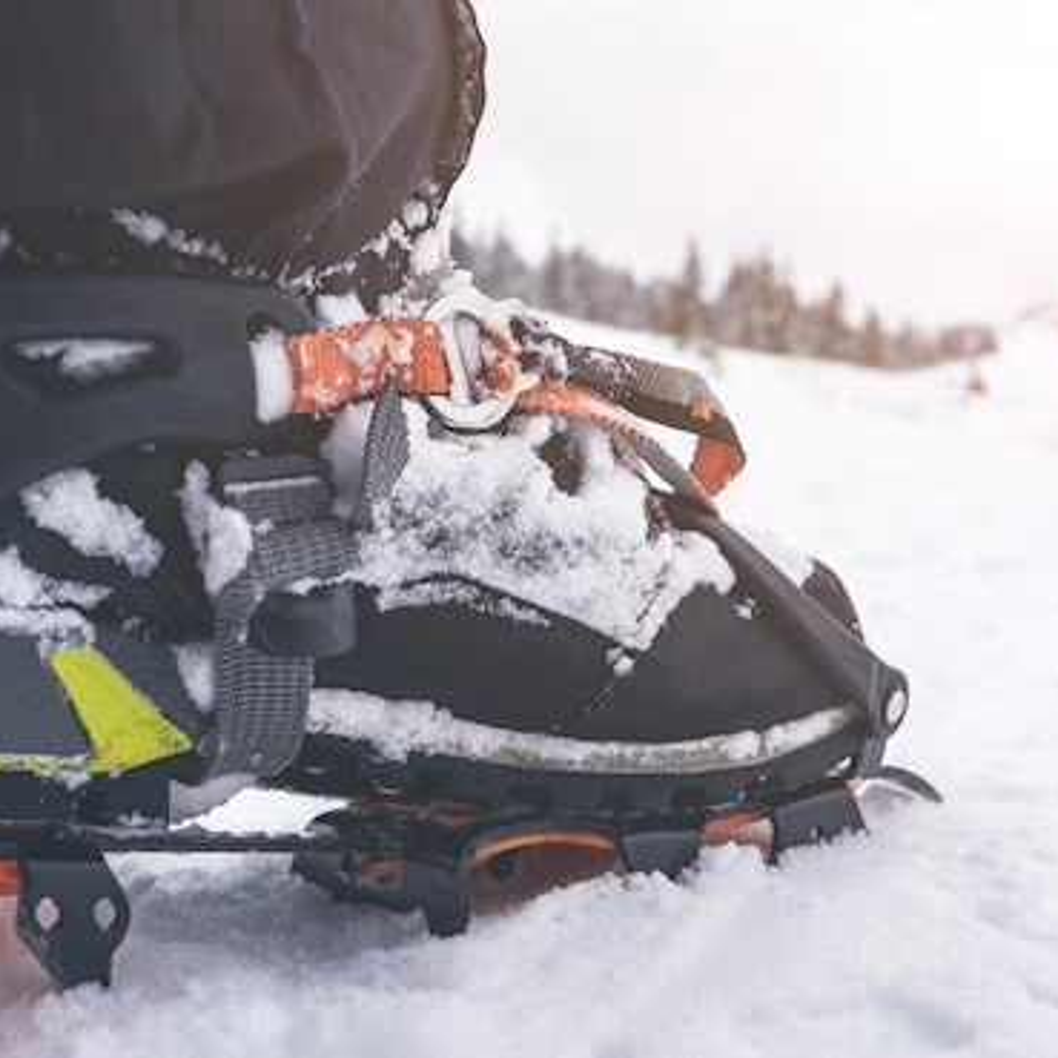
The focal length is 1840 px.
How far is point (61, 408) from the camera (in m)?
0.40
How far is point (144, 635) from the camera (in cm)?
42.1
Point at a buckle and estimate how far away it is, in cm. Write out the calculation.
Location: (474, 368)
Opposite edges: (460, 296), (488, 428)
Span in the image = √((488 - 460)² + (428 - 296)²) = 135 px
Real span ≈ 3.3 cm
Depth = focal length × real span / span in the image = 1840 × 3.3 / 135 = 45.0 cm
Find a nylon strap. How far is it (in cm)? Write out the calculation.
Location: (282, 569)
Opposite edges: (225, 772), (382, 382)
Span in the image = √((382 - 225)² + (772 - 382)²) = 420 px
Real span ≈ 9.7 cm
Depth = focal length × real span / span in the image = 1840 × 9.7 / 420 = 42.5 cm
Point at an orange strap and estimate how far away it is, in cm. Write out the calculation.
Location: (500, 377)
Opposite edges: (288, 342), (735, 440)
Span in the image = √((735 - 288)² + (440 - 342)²) = 458 px
Real span ≈ 11.3 cm
Depth = focal length × real span / span in the image = 1840 × 11.3 / 458 = 45.4 cm
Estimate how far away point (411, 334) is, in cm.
44.2
